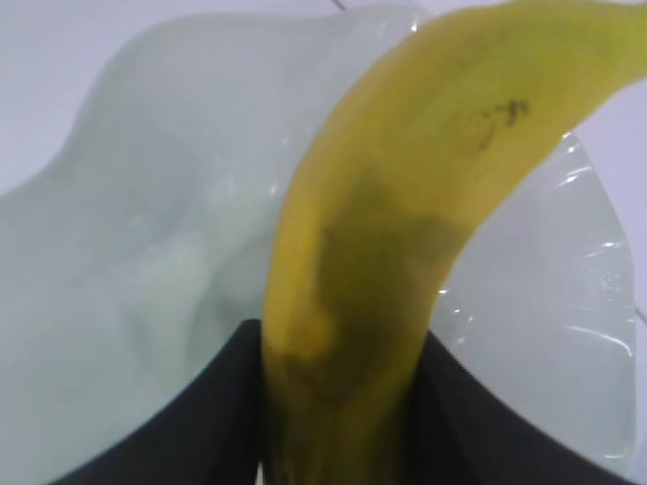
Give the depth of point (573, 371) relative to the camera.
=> 196 mm
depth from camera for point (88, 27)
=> 157 mm
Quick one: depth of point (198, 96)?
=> 163 mm
